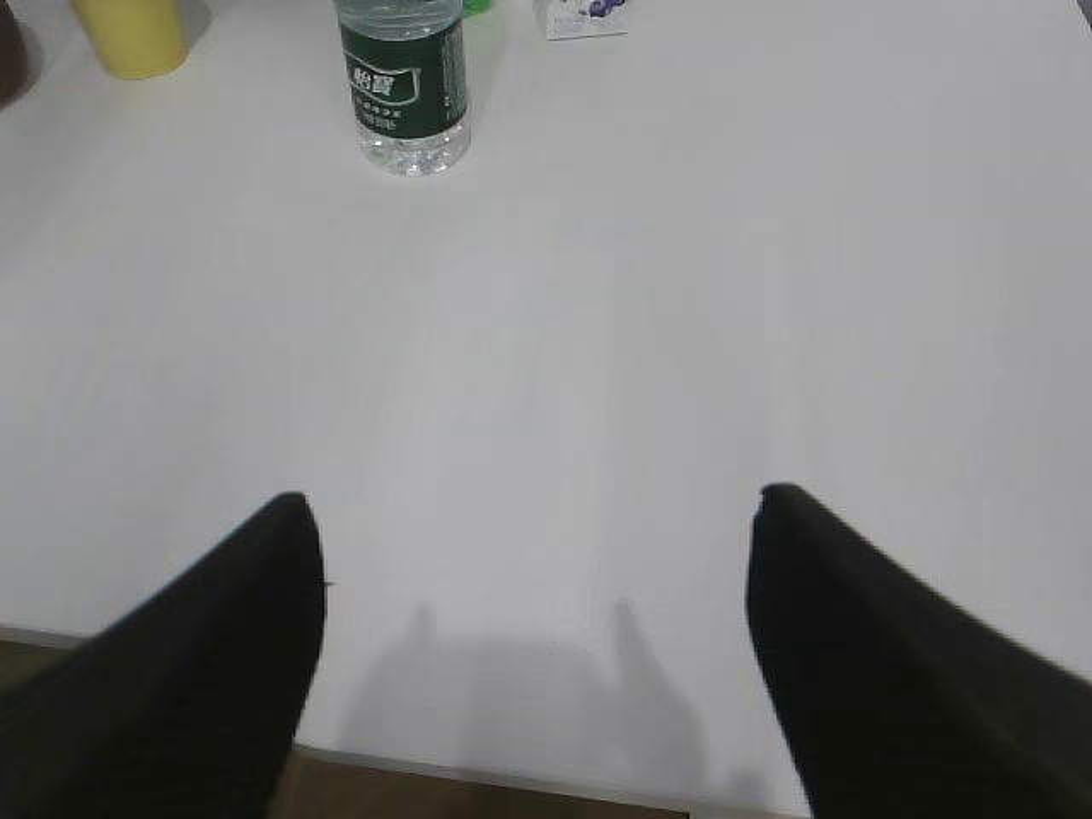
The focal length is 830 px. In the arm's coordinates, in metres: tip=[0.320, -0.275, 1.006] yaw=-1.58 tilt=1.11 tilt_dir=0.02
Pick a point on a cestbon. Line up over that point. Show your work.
Cestbon: pixel (405, 87)
Where the gripper would land: (559, 818)
Error right in the picture ≈ -0.062 m
Error up in the picture ≈ 0.286 m
Picture right, in the arm's axes = (cos(yaw), sin(yaw)) = (cos(-1.58), sin(-1.58)) = (-0.009, -1.000)
Picture up, in the arm's axes = (-sin(yaw), cos(yaw)) = (1.000, -0.009)
Move = error right × picture right + error up × picture up = -0.062 × (-0.009, -1.000) + 0.286 × (1.000, -0.009) = (0.287, 0.059) m
Target = tip + move = (0.320, -0.275) + (0.287, 0.059) = (0.607, -0.216) m
Distance to move = √(0.287² + 0.059²) = 0.293 m
Already lined up (within 0.02 m)? 0.293 ≥ 0.02, so no
